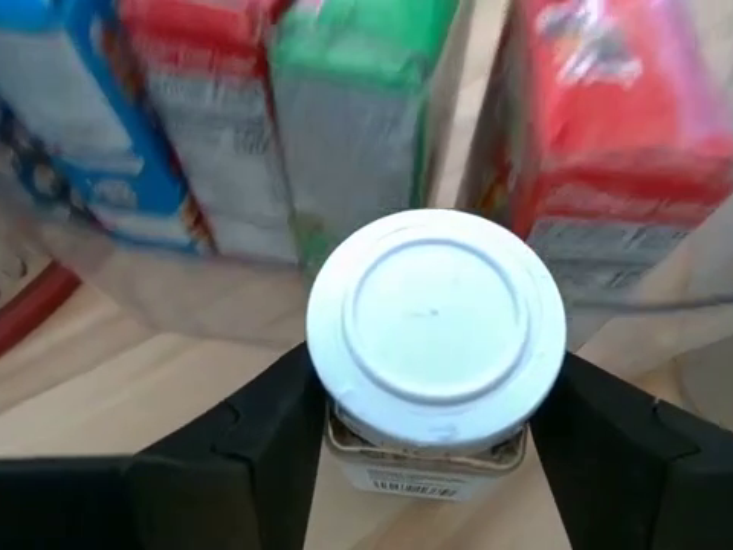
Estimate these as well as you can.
Does the white lid fit in 20 mm of space side to side?

No.

